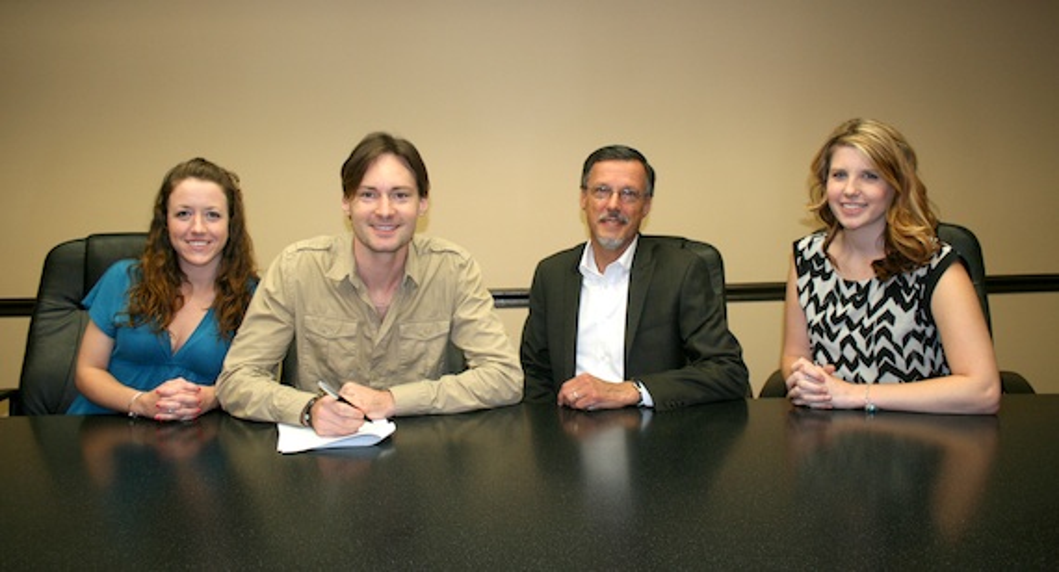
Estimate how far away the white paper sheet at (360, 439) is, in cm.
161.3
